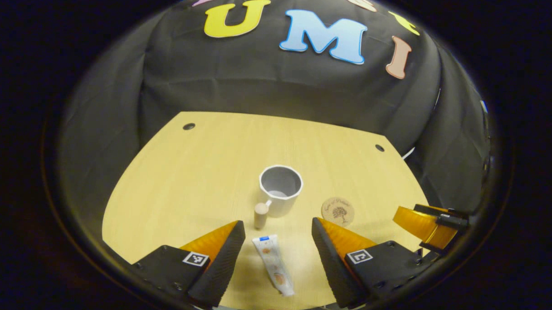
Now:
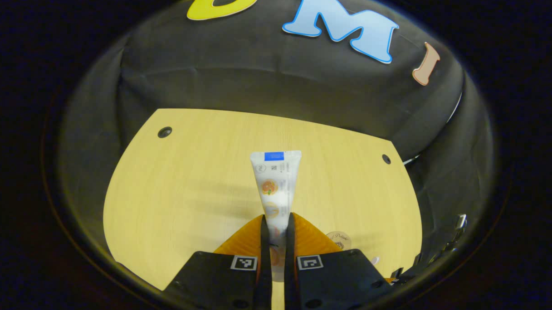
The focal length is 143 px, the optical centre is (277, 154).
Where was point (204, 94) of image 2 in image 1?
[221, 100]
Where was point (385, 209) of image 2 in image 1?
[386, 185]
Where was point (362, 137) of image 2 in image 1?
[355, 131]
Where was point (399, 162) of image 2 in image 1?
[394, 151]
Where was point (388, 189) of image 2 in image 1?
[386, 169]
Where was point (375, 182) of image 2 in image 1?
[371, 163]
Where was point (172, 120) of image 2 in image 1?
[191, 121]
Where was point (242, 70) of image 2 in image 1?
[252, 80]
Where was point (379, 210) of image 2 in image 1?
[380, 185]
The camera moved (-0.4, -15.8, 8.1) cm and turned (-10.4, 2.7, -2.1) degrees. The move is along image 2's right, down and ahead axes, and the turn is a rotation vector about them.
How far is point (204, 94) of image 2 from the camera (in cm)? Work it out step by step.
Same point in image 1: (221, 100)
Lens distortion: too large to triangulate
Depth by eye ≈ 48.6 cm
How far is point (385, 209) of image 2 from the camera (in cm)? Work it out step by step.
Same point in image 1: (386, 185)
Lens distortion: too large to triangulate
Depth by eye ≈ 36.9 cm
